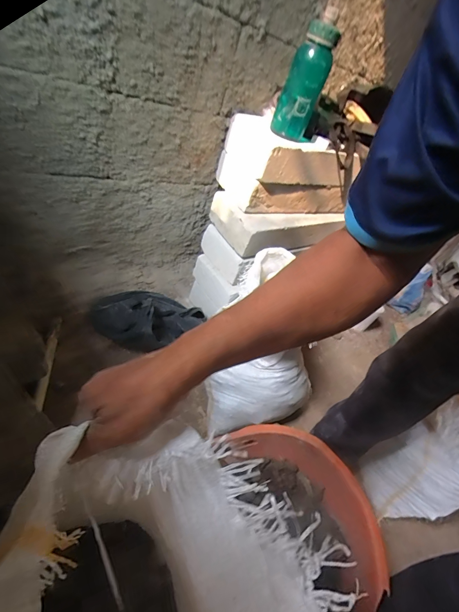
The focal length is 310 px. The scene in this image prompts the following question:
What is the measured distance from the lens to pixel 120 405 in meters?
0.243

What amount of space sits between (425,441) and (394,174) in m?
0.699

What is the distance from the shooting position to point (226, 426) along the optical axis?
2.537 feet

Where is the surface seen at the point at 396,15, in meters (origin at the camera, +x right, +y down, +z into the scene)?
(0.438, -0.761, 0.801)

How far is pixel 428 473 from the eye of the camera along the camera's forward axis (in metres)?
0.711

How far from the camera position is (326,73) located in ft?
2.138

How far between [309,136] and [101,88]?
484 millimetres

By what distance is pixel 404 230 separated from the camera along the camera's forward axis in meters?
0.259

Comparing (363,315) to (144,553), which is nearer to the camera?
(363,315)

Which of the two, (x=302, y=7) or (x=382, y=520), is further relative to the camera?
(x=382, y=520)

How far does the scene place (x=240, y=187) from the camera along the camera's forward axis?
897mm

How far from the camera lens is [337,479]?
2.140ft

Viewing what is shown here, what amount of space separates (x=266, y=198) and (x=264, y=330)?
0.644m

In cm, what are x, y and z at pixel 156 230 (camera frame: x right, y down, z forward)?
(-22.7, -23.6, 95.3)

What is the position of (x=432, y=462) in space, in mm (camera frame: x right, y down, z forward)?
(465, 358, 702)

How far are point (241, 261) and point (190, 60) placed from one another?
47.3 cm

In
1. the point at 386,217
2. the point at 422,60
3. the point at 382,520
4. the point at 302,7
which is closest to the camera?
the point at 422,60

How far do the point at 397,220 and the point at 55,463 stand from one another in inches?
12.79

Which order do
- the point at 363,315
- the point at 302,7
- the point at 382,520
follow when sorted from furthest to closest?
the point at 382,520, the point at 302,7, the point at 363,315

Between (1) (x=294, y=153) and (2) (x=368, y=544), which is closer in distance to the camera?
(2) (x=368, y=544)

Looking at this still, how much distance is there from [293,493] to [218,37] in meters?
0.986

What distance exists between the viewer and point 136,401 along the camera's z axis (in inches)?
9.66

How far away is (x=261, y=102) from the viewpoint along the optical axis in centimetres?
80.7
